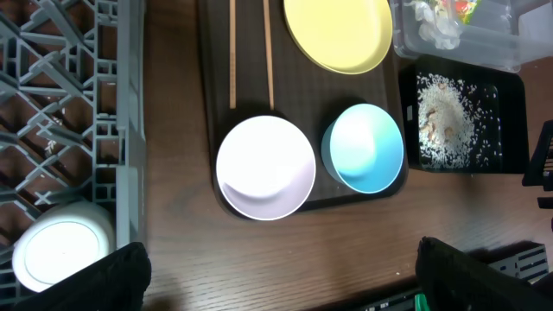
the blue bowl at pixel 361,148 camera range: 41.3 centimeters
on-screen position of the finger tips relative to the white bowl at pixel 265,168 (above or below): below
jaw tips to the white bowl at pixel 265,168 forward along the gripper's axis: 24.8 centimeters
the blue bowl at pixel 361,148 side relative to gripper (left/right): right
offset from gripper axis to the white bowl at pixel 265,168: left 1.6 centimeters, then down 10.3 centimeters
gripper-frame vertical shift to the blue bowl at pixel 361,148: down 10.0 centimeters
